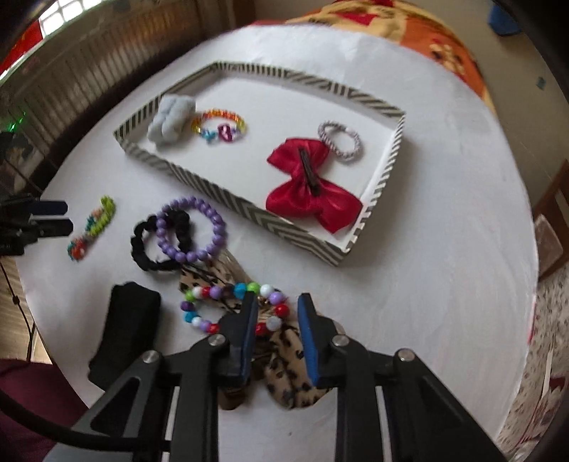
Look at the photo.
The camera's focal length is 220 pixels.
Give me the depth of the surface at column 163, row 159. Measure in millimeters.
181 millimeters

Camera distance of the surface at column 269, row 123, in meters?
0.243 meters

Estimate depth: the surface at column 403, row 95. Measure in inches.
10.1 inches

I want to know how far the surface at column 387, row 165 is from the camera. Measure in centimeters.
18.5 centimeters

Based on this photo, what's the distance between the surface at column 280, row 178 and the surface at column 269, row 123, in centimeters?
9.4 centimeters

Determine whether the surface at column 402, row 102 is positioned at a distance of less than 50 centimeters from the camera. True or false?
True

